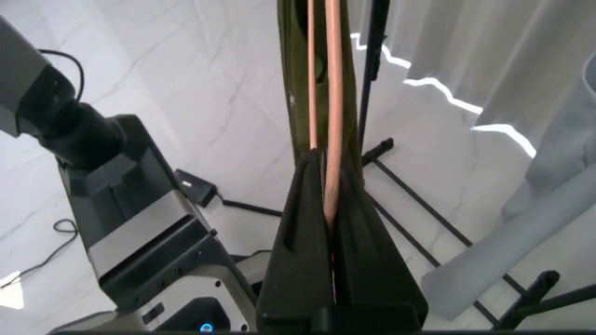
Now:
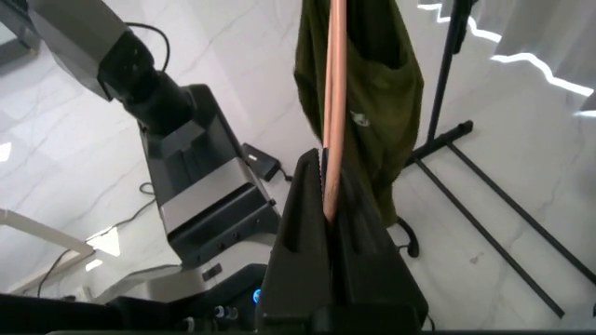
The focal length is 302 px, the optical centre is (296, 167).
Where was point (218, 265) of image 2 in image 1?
[159, 305]
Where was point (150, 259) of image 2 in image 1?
[69, 307]
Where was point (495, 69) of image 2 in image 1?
[407, 91]
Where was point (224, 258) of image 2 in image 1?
[166, 296]
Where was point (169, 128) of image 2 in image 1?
[95, 163]
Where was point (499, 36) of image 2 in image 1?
[409, 63]
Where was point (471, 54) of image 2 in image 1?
[387, 78]
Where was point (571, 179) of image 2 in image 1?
[472, 184]
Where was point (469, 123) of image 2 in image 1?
[390, 140]
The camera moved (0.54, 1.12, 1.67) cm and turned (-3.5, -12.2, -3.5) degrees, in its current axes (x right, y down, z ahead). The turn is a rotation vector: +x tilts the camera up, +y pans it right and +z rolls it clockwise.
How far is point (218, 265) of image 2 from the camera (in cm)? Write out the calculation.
Match in image 1: (159, 305)
Lens distortion: small
Corrected for the turn = (159, 305) rotated by (3.5, 12.2, 3.5) degrees = (226, 269)
Disparity in x = 226 − 218 = 8 px, too small to triangulate
Estimated depth ≈ 37.9 cm
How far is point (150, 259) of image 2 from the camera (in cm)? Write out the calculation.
Match in image 1: (69, 307)
Lens distortion: small
Corrected for the turn = (69, 307) rotated by (3.5, 12.2, 3.5) degrees = (154, 260)
Disparity in x = 154 − 150 = 4 px, too small to triangulate
Estimated depth ≈ 118.0 cm
